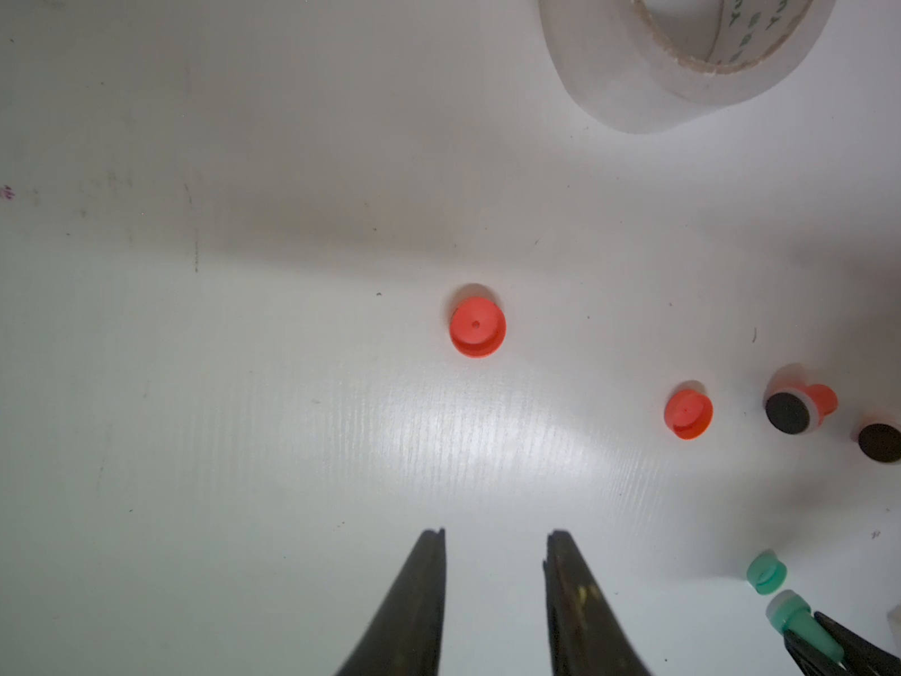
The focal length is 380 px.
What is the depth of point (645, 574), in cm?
24.5
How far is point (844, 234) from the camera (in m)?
0.213
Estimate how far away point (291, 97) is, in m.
0.142
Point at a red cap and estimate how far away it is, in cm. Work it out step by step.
Location: (477, 322)
Edges: (477, 297), (477, 357)
Apparent span = 357 - 297 = 60 px
True span ≈ 2.6 cm
Depth = focal length · true span / apparent span = 380 · 2.6 / 60 = 16.5 cm
